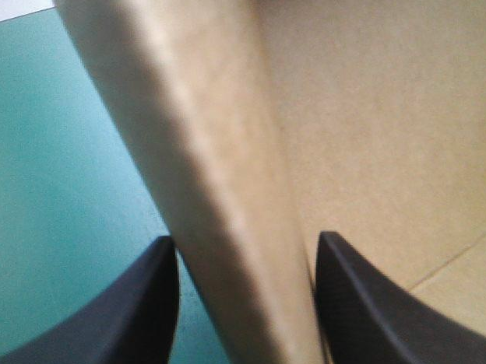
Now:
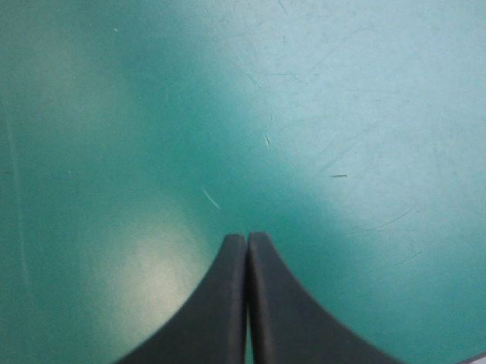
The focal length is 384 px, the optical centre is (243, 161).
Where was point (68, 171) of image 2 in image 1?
out of view
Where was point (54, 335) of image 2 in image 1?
out of view
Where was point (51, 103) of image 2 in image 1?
out of view
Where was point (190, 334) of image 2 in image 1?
on the gripper
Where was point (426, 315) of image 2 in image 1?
out of view
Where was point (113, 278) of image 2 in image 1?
out of view
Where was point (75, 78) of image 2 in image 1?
out of view
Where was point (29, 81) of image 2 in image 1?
out of view
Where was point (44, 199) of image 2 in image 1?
out of view
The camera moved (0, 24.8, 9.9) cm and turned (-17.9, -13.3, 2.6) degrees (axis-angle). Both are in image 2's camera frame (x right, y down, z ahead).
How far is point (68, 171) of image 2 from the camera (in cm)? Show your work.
Match in image 1: out of view, so can't triangulate
Depth ≈ 27.1 cm
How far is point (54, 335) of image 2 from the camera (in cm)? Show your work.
Match in image 1: out of view, so can't triangulate
Depth ≈ 26.1 cm
